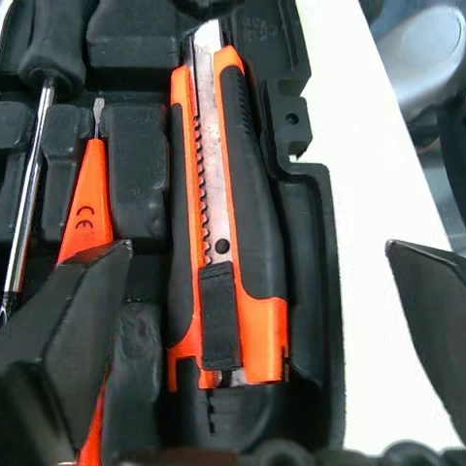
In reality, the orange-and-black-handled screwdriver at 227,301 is 3.3 centimetres wide.
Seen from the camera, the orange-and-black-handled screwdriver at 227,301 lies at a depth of 10.9 centimetres.
